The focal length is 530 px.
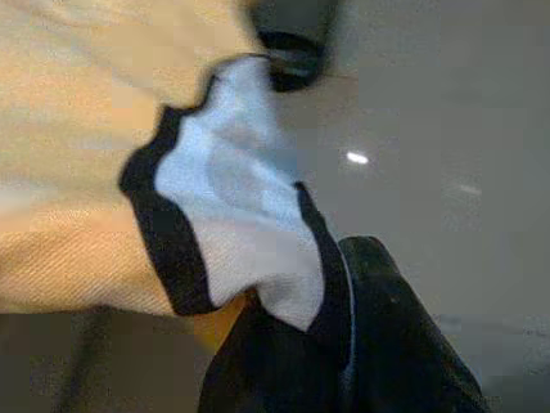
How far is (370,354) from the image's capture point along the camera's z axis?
64 millimetres

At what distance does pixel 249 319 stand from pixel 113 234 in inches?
0.82

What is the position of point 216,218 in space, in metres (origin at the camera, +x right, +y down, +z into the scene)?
(-0.008, 0.002, 0.070)

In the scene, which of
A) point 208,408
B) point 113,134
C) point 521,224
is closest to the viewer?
point 208,408

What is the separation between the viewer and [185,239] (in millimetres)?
68

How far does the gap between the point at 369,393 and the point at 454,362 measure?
0.013m

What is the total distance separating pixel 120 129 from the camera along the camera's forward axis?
0.370ft

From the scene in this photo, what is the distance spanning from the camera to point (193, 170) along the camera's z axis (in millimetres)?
87

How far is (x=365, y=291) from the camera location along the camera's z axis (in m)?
0.070

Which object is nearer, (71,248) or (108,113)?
(71,248)

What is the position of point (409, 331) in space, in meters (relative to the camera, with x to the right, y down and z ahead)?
(0.017, 0.016, 0.067)

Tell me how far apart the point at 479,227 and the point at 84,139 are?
79.2 cm

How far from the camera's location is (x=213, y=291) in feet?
0.220

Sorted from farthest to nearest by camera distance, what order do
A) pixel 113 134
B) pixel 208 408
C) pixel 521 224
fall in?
1. pixel 521 224
2. pixel 113 134
3. pixel 208 408

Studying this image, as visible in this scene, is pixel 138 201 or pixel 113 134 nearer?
pixel 138 201

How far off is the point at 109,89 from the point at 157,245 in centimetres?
7.1

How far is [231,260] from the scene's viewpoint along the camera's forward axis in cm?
6.7

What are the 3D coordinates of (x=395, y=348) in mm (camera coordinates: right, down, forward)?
(15, 17, 65)

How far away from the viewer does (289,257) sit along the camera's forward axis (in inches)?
2.73

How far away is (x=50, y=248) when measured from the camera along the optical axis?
0.228ft

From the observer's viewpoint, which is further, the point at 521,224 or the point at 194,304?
the point at 521,224

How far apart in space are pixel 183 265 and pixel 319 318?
0.061 ft
